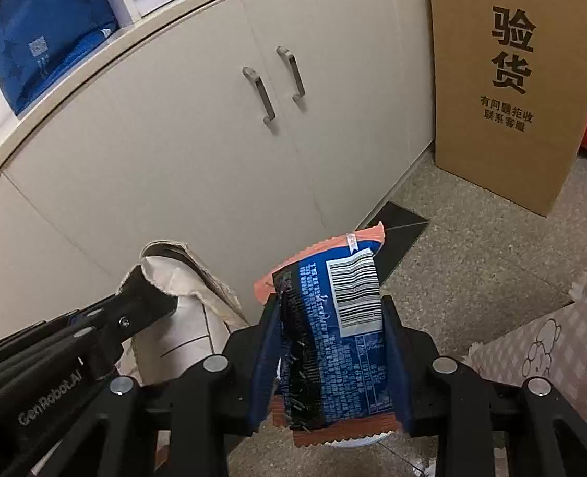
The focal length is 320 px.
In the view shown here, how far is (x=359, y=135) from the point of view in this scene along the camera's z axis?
2.230 ft

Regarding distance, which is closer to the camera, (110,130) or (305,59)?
(110,130)

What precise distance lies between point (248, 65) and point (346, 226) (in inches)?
20.09

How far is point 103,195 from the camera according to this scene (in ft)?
1.182

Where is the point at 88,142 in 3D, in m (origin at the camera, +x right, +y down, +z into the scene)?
(-0.248, -0.109, 0.314)

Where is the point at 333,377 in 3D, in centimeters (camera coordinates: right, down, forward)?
(1.2, 4.6, 9.8)

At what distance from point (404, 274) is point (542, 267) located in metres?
0.407

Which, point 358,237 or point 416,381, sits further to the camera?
point 358,237

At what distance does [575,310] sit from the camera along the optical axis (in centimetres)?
19.5

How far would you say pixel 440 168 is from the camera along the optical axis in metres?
0.987

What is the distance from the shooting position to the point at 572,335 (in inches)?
7.08

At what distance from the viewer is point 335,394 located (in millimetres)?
97

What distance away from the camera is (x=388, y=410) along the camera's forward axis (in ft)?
0.309

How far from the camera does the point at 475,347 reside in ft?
1.544

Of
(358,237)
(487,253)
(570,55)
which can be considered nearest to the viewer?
(358,237)

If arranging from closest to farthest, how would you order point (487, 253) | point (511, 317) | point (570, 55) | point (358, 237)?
point (358, 237)
point (570, 55)
point (511, 317)
point (487, 253)

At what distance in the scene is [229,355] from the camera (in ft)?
0.281

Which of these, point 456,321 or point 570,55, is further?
point 456,321

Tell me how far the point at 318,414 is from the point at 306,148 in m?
0.540

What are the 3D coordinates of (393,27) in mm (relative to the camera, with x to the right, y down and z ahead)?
(206, -460, 567)

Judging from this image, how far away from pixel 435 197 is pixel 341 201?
37.4 centimetres

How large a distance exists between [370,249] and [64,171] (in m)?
0.370

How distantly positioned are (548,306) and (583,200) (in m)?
0.431
